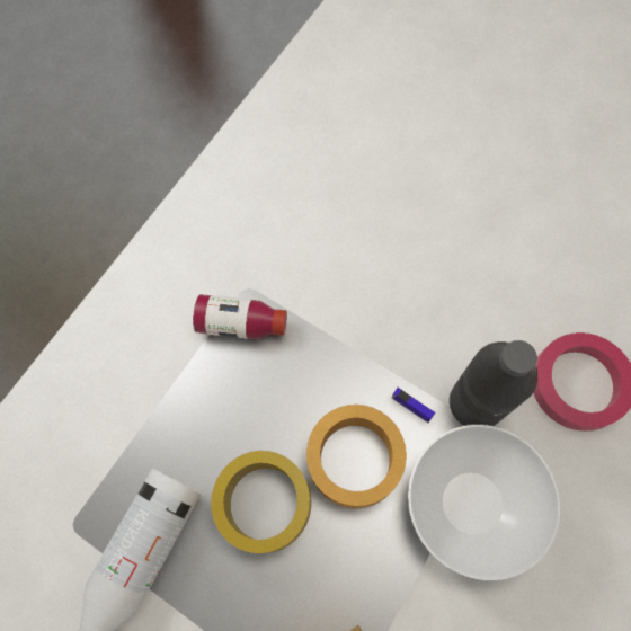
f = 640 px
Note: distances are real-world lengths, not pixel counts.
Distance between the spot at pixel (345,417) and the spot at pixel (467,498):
6.3 inches
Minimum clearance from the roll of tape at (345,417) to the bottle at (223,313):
4.3 inches
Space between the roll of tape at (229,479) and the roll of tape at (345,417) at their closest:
0.3 inches
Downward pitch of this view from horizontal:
70°
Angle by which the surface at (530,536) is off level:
52°
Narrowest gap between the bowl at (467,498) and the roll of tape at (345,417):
0.3 inches
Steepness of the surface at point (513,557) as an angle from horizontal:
54°
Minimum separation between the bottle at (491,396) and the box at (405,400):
0.9 inches
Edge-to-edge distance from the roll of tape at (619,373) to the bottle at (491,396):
1.3 inches
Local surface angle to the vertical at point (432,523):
49°
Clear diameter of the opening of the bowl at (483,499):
5.7 inches
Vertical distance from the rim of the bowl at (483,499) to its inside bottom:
2.2 inches
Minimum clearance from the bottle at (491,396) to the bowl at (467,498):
0.2 inches
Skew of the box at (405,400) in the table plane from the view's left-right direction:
36°
